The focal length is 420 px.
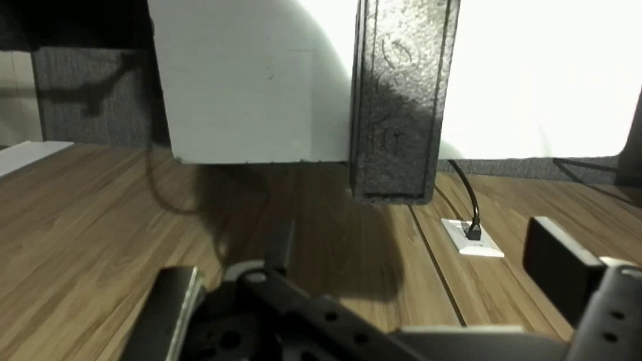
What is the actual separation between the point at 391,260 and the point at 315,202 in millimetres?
274

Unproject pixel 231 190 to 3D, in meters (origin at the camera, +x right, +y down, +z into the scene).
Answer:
(-0.206, 0.024, 0.987)

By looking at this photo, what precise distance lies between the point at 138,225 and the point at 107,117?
1.906 ft

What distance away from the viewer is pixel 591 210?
3.266 feet

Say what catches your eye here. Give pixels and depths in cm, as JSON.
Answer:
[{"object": "white bench", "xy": [233, 99], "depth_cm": 27.0}, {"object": "whiteboard eraser", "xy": [397, 92], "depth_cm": 23.4}, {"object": "wood-grain panel", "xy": [82, 225], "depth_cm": 78.8}]

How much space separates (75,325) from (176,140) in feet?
1.285

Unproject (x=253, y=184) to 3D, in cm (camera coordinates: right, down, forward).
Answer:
(-16.2, 1.1, 103.2)

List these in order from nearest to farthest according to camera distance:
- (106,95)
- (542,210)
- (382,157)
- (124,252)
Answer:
(382,157) < (124,252) < (542,210) < (106,95)

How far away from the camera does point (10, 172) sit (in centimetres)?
101.5

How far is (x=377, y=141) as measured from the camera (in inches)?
9.65

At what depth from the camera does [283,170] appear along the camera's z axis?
113.4cm

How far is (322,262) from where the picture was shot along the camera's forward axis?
28.29 inches

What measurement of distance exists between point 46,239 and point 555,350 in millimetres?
829

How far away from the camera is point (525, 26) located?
24.5 cm

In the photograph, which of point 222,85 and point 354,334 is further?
point 222,85

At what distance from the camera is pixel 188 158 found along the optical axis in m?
0.285

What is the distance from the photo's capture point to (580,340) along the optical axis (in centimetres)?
8.3

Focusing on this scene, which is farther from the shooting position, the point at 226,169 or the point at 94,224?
the point at 226,169
